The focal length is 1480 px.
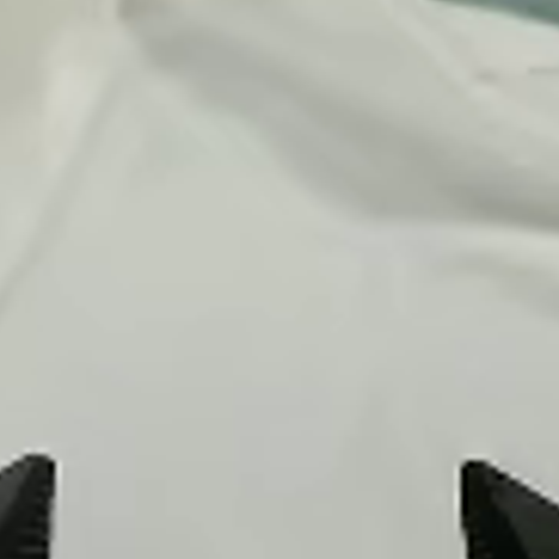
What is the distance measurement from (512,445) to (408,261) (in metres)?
0.09

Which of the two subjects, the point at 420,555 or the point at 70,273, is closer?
the point at 70,273

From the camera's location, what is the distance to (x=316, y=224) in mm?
444

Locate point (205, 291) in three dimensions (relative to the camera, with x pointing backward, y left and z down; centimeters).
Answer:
(-41.3, 2.1, 0.3)

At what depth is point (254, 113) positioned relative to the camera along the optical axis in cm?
42.4

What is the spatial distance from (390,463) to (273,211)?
97mm

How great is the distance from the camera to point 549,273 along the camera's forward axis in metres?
0.53

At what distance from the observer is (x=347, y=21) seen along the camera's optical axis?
0.45 m

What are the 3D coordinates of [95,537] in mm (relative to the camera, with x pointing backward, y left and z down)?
(-389, 49, 68)

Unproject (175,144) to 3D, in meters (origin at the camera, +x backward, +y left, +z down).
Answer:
(-0.403, 0.028, -0.037)

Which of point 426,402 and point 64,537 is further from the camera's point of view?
point 426,402

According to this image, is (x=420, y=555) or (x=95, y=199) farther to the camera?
(x=420, y=555)

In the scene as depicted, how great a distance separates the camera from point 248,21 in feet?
1.38

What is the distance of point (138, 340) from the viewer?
397mm

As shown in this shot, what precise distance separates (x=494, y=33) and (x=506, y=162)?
0.04 m

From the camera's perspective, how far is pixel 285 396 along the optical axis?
438mm

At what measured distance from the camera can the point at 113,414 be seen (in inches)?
15.40

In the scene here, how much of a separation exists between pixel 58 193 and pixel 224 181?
58mm

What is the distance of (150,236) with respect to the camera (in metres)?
0.40

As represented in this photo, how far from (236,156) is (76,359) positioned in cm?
7.8

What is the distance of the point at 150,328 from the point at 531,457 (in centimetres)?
18.7
